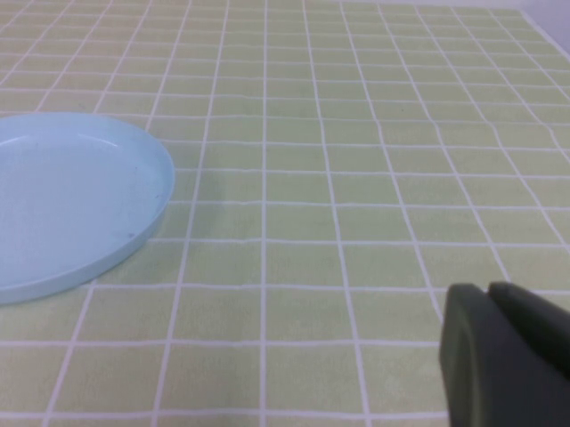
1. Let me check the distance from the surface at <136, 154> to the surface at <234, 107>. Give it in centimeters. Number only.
12.1
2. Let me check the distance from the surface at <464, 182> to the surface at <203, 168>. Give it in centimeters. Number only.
20.5
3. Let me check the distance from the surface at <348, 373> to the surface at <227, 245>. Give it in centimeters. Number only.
11.9
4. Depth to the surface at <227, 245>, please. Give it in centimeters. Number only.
35.4
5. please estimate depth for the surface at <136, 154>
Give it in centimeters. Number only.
41.5
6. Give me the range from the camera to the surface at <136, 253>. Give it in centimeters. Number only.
34.2
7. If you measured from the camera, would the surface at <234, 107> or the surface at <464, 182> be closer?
surface at <464, 182>
